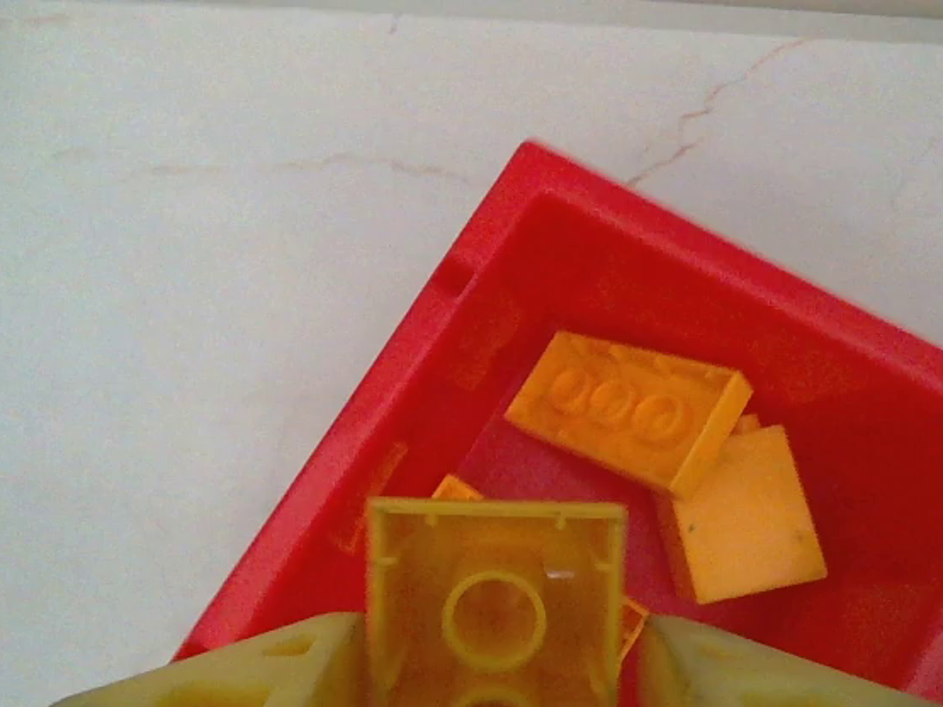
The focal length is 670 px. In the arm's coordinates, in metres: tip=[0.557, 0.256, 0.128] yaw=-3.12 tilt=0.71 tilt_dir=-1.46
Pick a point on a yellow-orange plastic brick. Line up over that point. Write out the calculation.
Yellow-orange plastic brick: at (495, 631)
Going straight down, the gripper lands at: (505, 646)
Offset right in the picture ≈ -0.001 m
Offset up in the picture ≈ 0.002 m
Picture right, in the arm's axes = (cos(yaw), sin(yaw)) = (cos(-3.12), sin(-3.12)) = (-1.000, -0.022)
Picture up, in the arm's axes = (-sin(yaw), cos(yaw)) = (0.022, -1.000)
Move = offset right × picture right + offset up × picture up = -0.001 × (-1.000, -0.022) + 0.002 × (0.022, -1.000) = (0.001, -0.002) m
Goal = tip + move = (0.557, 0.256) + (0.001, -0.002) = (0.558, 0.254) m
Distance to move = √(0.001² + (-0.002)²) = 0.002 m
Lined up before moving (within 0.02 m)? 0.002 < 0.02, so yes
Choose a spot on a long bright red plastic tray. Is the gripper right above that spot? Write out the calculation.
Long bright red plastic tray: at (389, 391)
Going straight down, the gripper lands at: (505, 646)
Offset right in the picture ≈ -0.025 m
Offset up in the picture ≈ 0.045 m
Picture right, in the arm's axes = (cos(yaw), sin(yaw)) = (cos(-3.12), sin(-3.12)) = (-1.000, -0.022)
Picture up, in the arm's axes = (-sin(yaw), cos(yaw)) = (0.022, -1.000)
Move = offset right × picture right + offset up × picture up = -0.025 × (-1.000, -0.022) + 0.045 × (0.022, -1.000) = (0.026, -0.044) m
Goal = tip + move = (0.557, 0.256) + (0.026, -0.044) = (0.583, 0.212) m
Distance to move = √(0.026² + (-0.044)²) = 0.051 m
Lined up (within 0.02 m)? 0.051 ≥ 0.02, so no
